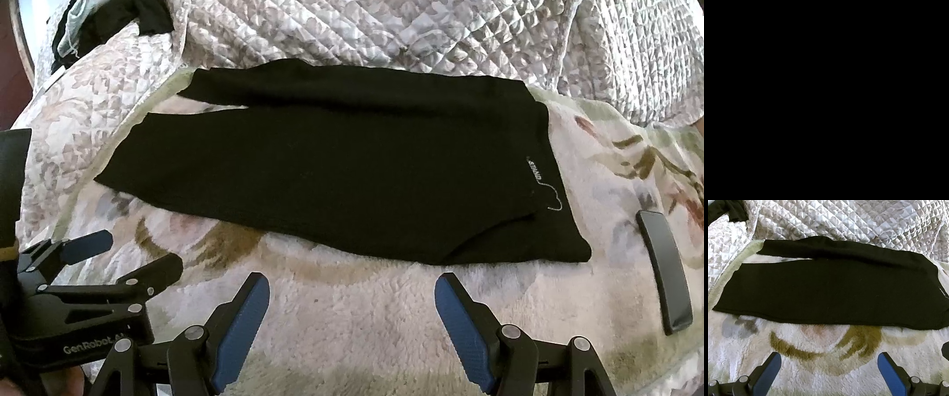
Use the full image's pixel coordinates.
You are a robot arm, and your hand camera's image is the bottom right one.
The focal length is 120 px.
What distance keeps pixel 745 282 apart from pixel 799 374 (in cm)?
21.9

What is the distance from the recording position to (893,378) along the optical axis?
68 millimetres

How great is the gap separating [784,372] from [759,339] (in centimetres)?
6.4

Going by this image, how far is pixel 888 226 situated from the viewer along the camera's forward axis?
1.249 ft

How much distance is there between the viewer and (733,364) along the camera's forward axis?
0.119m

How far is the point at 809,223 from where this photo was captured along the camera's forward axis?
393 millimetres

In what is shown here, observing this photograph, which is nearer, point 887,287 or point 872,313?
point 872,313

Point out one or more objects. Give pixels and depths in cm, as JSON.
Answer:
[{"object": "pants", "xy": [830, 292], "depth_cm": 21.8}]

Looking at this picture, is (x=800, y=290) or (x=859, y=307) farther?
(x=800, y=290)

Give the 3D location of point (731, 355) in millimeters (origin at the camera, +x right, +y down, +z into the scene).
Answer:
(-146, 77, 128)

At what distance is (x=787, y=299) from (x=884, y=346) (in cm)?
17.1

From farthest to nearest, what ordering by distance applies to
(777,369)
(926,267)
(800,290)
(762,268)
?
1. (926,267)
2. (762,268)
3. (800,290)
4. (777,369)

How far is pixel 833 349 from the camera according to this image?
0.505 ft

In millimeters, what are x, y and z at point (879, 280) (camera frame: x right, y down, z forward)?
(107, -40, 247)

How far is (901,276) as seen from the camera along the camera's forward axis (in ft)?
0.873

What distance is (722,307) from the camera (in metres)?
0.182

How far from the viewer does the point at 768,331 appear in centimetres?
16.9

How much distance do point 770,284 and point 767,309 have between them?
0.199ft
